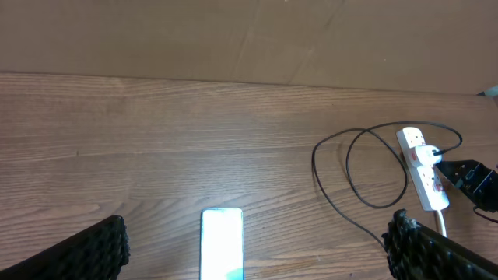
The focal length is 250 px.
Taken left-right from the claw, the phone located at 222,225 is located 0.05 metres to the left.
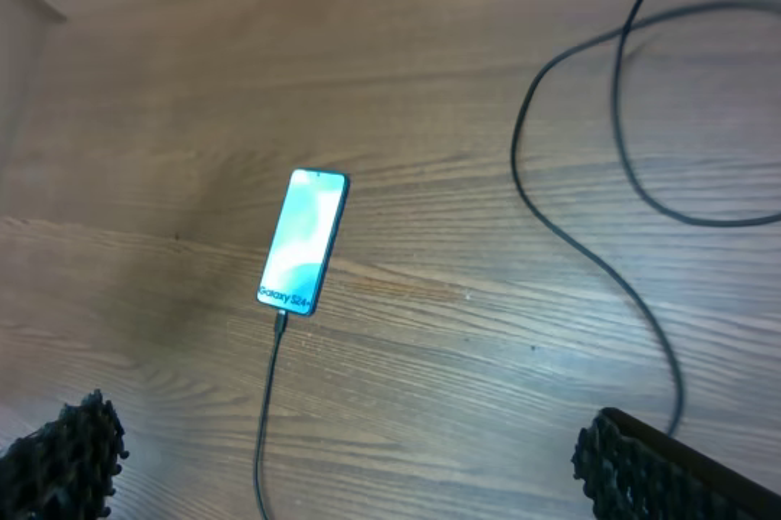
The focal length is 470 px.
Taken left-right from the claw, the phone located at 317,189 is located 0.05 metres to the left.
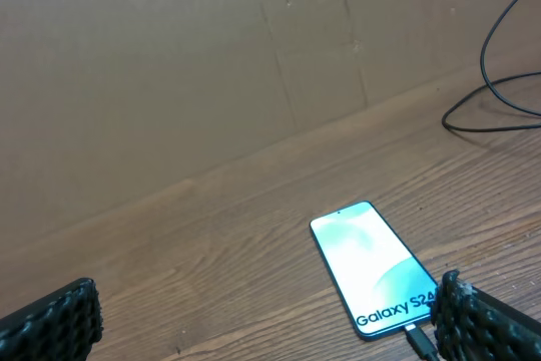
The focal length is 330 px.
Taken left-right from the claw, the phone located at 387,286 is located 0.11 metres to the right.
